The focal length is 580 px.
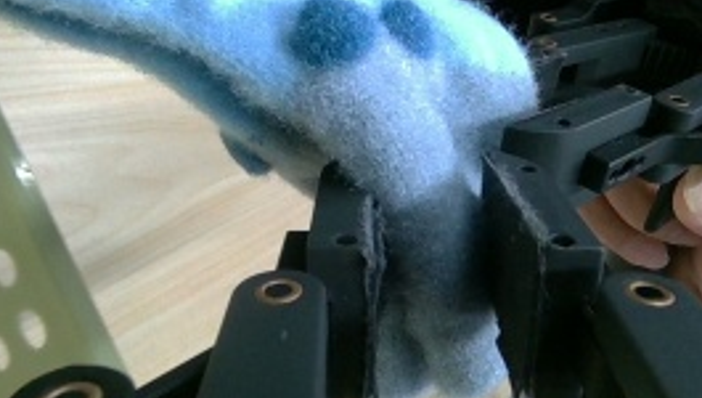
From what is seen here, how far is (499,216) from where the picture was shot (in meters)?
0.079

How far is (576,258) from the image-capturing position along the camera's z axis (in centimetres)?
6.1

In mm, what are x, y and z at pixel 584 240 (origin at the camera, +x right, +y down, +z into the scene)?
(26, 5, 63)

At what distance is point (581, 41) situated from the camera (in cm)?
15.9

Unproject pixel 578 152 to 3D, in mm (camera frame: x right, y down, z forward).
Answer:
(49, -10, 121)

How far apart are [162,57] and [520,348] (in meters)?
0.059

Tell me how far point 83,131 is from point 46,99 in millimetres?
19

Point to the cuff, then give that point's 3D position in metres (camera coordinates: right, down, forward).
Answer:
[433, 285], at (0.012, 0.012, 0.083)

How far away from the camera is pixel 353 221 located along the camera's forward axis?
7.1 cm

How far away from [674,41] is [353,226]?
149mm

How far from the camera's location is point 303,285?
0.062m

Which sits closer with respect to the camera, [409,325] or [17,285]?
[409,325]

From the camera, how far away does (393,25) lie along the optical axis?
3.32 inches

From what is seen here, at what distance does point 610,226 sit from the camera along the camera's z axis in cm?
19.4

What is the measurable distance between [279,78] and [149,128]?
217 mm

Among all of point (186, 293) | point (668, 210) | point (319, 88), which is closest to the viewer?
point (319, 88)

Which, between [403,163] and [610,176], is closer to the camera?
[403,163]

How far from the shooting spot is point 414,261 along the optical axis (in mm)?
83
